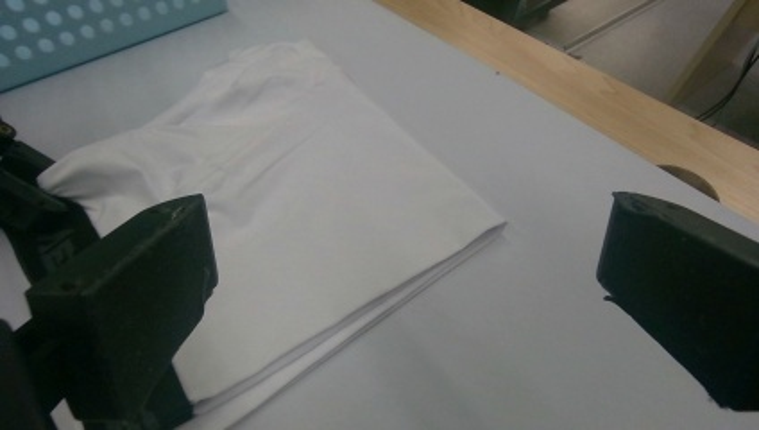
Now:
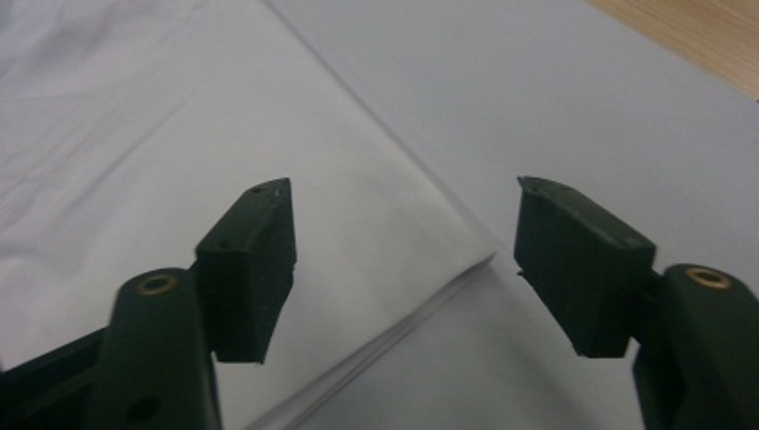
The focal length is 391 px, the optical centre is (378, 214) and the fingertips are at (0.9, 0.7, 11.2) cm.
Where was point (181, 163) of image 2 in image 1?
[311, 168]
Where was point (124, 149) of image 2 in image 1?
[276, 157]
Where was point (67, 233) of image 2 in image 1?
[242, 201]
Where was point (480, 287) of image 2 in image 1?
[498, 245]
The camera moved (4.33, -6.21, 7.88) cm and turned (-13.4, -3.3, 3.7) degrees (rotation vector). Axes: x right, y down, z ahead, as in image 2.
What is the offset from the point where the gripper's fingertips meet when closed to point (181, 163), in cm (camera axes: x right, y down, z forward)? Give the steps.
Same point in image 1: (311, 168)
Lens distortion: small
Corrected for the turn = (311, 168) rotated by (13.4, 3.3, -3.7) degrees = (325, 76)
Parallax in x = 325 - 181 = 144 px
Pixels from centre = 325 - 378 = -53 px
Depth = (focal length · move right - pixels from centre · move ahead) / parallax = (391 · 4.33 - (-53) · 7.88) / 144 = (1693.03 - (-417.64)) / 144 = 2110.67 / 144 = 14.7 cm
Right of the camera = (x - centre x) · depth / focal length = (181 - 378) · 14.7 / 391 = -7.4 cm
Down from the camera = (y - centre y) · depth / focal length = (163 - 214) · 14.7 / 391 = -1.9 cm
From the fingertips = (right, down, depth) - fingertips = (-7.4, -1.9, 14.7) - (0.9, 0.7, 11.2) = (-8.3, -2.6, 3.5) cm
Between the fingers? no
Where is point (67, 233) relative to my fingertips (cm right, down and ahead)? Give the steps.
Same point in image 1: (242, 201)
Lens distortion: small
Corrected for the turn = (242, 201) rotated by (13.4, 3.3, -3.7) degrees = (259, 117)
Parallax in x = 259 - 67 = 192 px
Pixels from centre = 259 - 378 = -119 px
Depth = (focal length · move right - pixels from centre · move ahead) / parallax = (391 · 4.33 - (-119) · 7.88) / 192 = (1693.03 - (-937.72)) / 192 = 2630.75 / 192 = 13.7 cm
Right of the camera ≈ -11.1 cm
Down from the camera ≈ 0.7 cm
From the fingertips = (right, down, depth) - fingertips = (-11.1, 0.7, 13.7) - (0.9, 0.7, 11.2) = (-12.0, 0.0, 2.5) cm
Between the fingers? no
